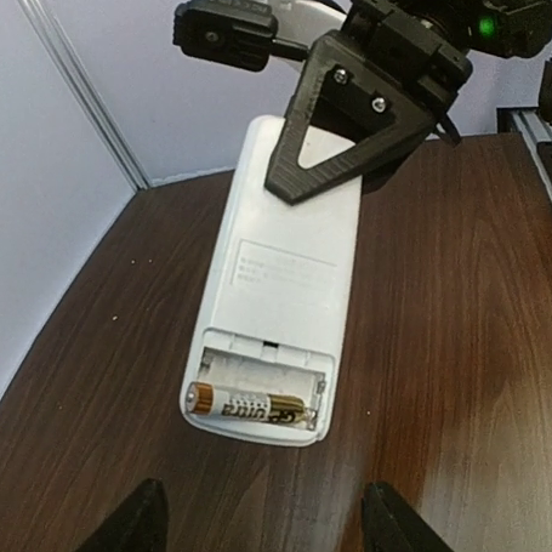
pointing at the battery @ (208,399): required horizontal and vertical move
0.019 m to the left and 0.001 m up
How far in front of the end effector tip, along its axis, is the battery?
(A) 0.064 m (B) 0.040 m
(B) 0.040 m
